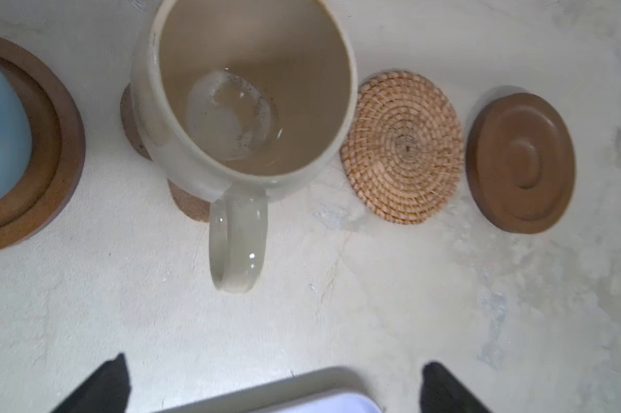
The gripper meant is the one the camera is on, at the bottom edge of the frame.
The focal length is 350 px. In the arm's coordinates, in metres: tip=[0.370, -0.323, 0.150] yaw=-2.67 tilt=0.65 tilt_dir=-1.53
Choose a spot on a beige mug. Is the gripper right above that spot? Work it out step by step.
Beige mug: pixel (252, 98)
Going straight down, the gripper lands at: (206, 295)
Offset right in the image ~ 0.026 m
Offset up in the image ~ 0.117 m
Image right, in the arm's axes = (cos(yaw), sin(yaw)) = (cos(-2.67), sin(-2.67)) = (-0.891, -0.454)
Image up, in the arm's axes = (-sin(yaw), cos(yaw)) = (0.454, -0.891)
Move = offset right * image right + offset up * image up = 0.026 * (-0.891, -0.454) + 0.117 * (0.454, -0.891) = (0.030, -0.116) m
Goal = tip + move = (0.370, -0.323) + (0.030, -0.116) = (0.400, -0.439) m
Distance to move = sqrt(0.030**2 + (-0.116)**2) = 0.120 m
Lined up (within 0.02 m)? 0.120 >= 0.02, so no
